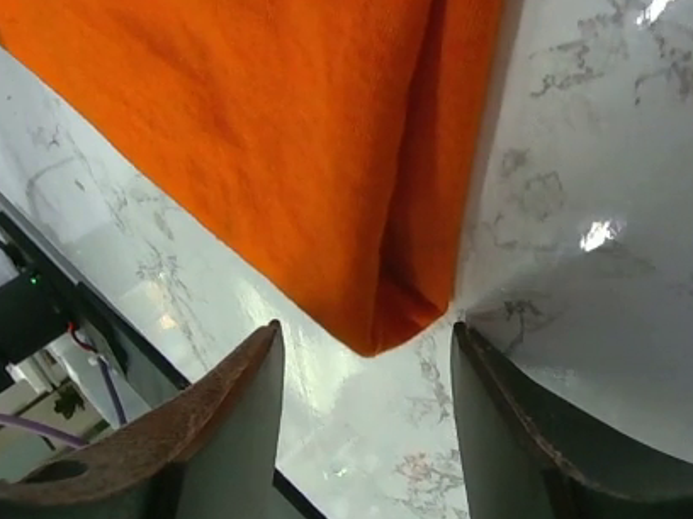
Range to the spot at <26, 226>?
56.9cm.
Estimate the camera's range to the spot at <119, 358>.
52.7cm.
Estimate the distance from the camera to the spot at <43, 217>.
47.7cm.
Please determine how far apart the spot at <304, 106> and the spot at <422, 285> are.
4.6cm.
